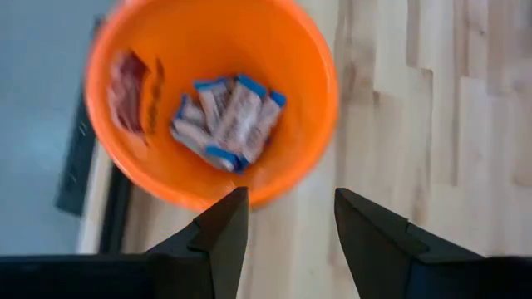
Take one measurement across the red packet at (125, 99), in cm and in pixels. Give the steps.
Real size ≈ 5.5 cm
Endpoints: (124, 128), (129, 52)
Apparent size = √((129 - 124)² + (128 - 52)²) = 76 px
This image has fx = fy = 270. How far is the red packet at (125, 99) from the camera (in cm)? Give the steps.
Distance = focal length · real size / apparent size = 270 · 5.5 / 76 = 19.5 cm
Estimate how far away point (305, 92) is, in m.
0.230
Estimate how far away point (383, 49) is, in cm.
36.0
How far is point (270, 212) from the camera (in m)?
0.313
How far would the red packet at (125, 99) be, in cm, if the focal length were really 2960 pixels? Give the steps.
Distance = focal length · real size / apparent size = 2960 · 5.5 / 76 = 214.2 cm
